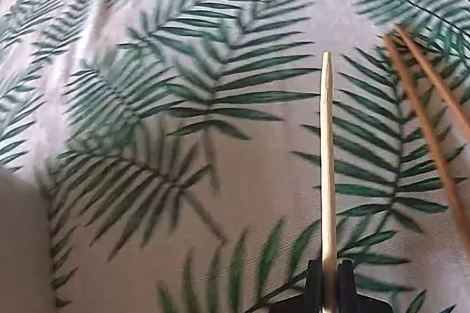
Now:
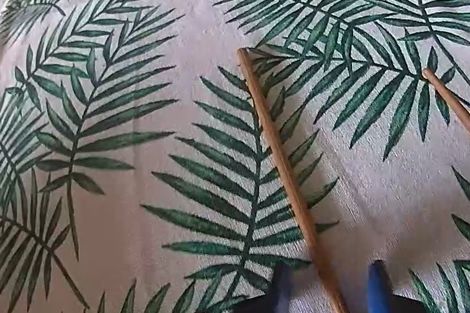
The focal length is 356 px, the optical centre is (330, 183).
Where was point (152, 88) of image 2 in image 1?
[294, 57]
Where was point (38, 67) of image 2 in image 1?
[158, 28]
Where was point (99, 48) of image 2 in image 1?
[230, 19]
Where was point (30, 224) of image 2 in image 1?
[156, 164]
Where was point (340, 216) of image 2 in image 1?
[469, 173]
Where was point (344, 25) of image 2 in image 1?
[455, 29]
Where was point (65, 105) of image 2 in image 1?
[198, 62]
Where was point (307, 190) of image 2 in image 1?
[444, 150]
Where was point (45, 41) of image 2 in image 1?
[162, 7]
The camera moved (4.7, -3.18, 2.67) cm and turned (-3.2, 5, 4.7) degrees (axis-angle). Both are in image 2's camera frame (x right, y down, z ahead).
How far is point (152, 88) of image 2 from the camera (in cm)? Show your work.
Match in image 1: (294, 57)
Lens distortion: too large to triangulate
Depth by eye ~ 16.0 cm
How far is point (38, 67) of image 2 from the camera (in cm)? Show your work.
Match in image 1: (158, 28)
Lens distortion: too large to triangulate
Depth by eye ~ 16.8 cm
